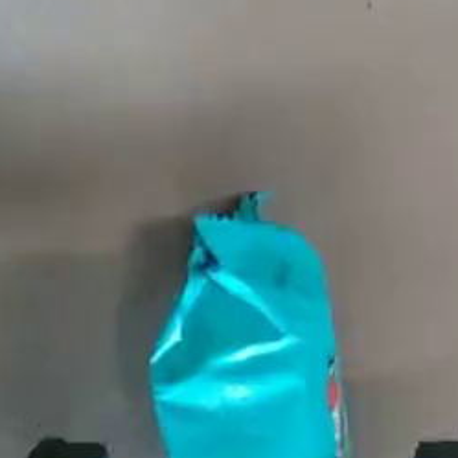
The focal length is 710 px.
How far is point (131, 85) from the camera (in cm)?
16.8
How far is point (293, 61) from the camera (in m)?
0.182
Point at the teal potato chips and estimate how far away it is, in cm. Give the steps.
Pixel: (254, 407)
Opposite edges: (162, 437), (338, 424)
Apparent size = sqrt((338 - 162)^2 + (437 - 424)^2) = 176 px
Real size ≈ 3.8 cm
Depth = focal length * real size / apparent size = 710 * 3.8 / 176 = 15.3 cm
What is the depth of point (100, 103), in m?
0.166
